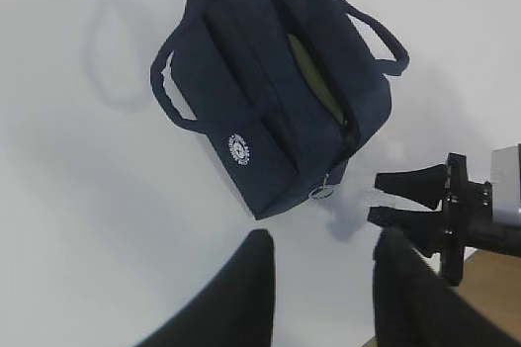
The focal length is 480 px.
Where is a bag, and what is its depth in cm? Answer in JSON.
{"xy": [282, 83], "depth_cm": 44.5}
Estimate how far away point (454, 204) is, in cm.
42.9
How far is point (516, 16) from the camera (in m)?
0.852
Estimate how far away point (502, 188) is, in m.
0.428
